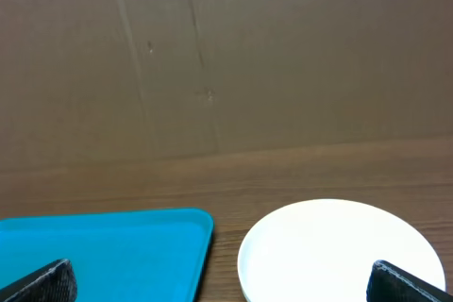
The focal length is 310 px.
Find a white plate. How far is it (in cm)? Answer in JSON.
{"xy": [311, 248], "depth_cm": 34.5}
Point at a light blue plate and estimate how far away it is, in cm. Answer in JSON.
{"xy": [135, 251], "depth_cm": 40.6}
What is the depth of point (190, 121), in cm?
64.0
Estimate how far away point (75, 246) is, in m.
0.440
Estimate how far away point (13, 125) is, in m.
0.741
